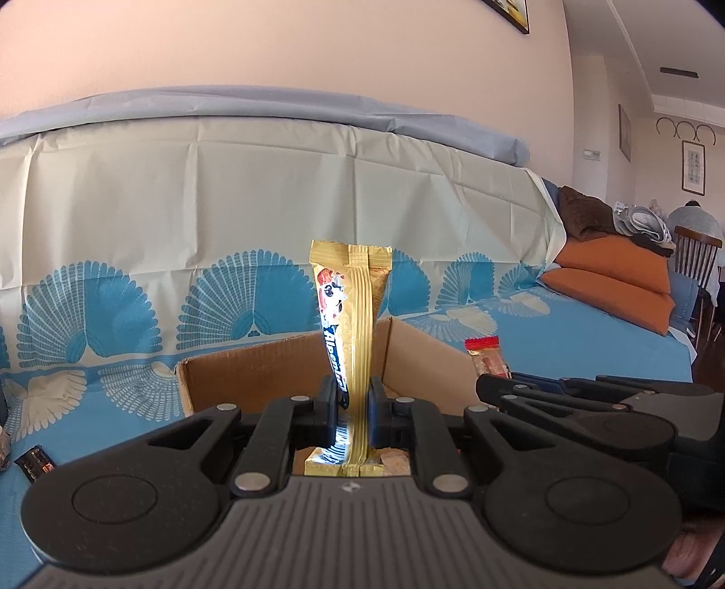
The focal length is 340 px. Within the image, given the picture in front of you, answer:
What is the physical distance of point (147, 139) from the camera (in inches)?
17.28

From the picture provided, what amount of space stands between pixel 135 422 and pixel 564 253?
1.436 metres

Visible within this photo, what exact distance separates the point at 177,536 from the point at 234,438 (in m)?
0.043

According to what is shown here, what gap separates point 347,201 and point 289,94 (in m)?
0.297

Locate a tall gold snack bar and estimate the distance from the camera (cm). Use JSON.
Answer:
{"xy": [351, 317], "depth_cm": 14.2}

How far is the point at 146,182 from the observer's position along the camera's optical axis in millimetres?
450

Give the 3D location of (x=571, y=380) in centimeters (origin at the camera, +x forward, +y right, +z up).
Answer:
(17.3, 13.4, -4.8)

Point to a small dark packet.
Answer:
(35, 462)

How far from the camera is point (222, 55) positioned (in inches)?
22.13

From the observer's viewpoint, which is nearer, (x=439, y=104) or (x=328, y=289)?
(x=328, y=289)

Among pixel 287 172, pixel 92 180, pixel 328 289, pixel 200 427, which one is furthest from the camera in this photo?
pixel 287 172

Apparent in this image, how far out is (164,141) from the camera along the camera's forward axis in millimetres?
456

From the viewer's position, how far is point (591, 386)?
16.2cm

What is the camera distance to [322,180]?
633 millimetres

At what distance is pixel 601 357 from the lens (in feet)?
2.094

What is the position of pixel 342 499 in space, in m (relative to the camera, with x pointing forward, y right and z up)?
(0.054, -0.002, -0.036)

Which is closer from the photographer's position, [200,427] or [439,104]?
[200,427]

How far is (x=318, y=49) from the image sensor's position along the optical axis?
0.677 metres

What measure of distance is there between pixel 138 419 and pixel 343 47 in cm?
94.6
